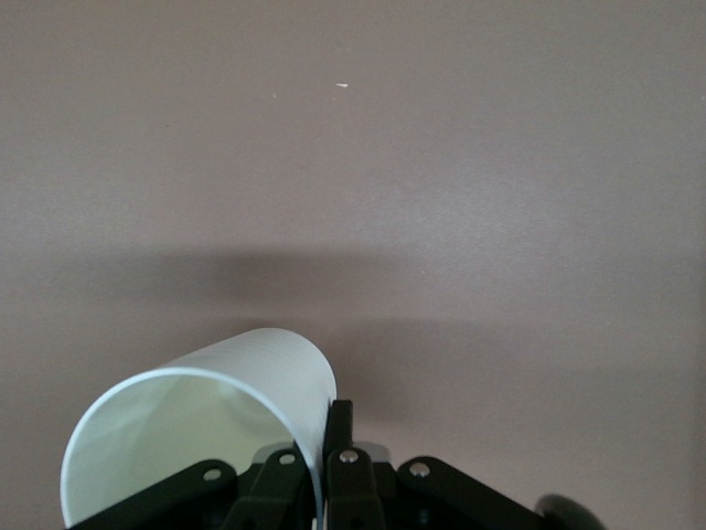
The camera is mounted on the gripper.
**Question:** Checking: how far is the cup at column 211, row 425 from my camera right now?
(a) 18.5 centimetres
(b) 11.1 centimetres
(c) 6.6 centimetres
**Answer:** (a) 18.5 centimetres

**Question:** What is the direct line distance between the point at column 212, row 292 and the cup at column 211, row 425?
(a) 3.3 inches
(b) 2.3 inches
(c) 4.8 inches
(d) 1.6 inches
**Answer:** (a) 3.3 inches

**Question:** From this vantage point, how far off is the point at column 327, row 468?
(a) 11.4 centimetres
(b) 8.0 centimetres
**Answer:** (a) 11.4 centimetres

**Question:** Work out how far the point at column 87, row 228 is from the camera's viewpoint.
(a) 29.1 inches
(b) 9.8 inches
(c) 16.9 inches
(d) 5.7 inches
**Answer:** (b) 9.8 inches

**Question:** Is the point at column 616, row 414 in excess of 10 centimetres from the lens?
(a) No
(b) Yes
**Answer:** (b) Yes

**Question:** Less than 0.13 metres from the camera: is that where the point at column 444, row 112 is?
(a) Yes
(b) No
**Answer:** (b) No

